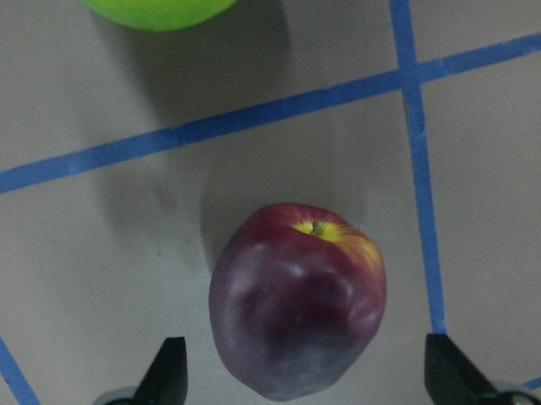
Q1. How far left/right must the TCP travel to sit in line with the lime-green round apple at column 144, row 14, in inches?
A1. It comes to 2.1 inches to the left.

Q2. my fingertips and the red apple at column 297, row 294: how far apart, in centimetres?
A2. My estimate: 2.7 centimetres.

